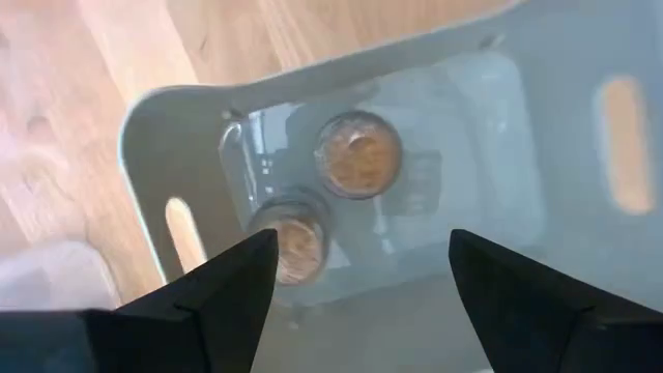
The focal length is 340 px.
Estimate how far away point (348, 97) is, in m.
0.192
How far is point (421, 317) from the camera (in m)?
0.189
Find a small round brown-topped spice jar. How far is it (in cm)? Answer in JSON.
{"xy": [357, 150], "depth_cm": 14.0}
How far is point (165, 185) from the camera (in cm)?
13.9
